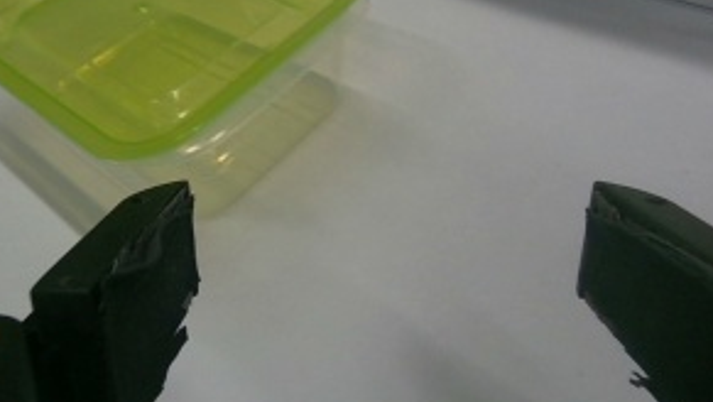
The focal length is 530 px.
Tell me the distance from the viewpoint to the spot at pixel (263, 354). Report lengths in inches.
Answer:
6.2
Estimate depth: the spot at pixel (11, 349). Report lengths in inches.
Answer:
2.5
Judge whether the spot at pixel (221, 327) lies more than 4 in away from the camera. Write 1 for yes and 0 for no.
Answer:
1
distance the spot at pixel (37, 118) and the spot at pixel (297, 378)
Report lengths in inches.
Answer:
6.9
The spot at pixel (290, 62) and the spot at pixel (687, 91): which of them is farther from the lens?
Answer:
spot at pixel (687, 91)
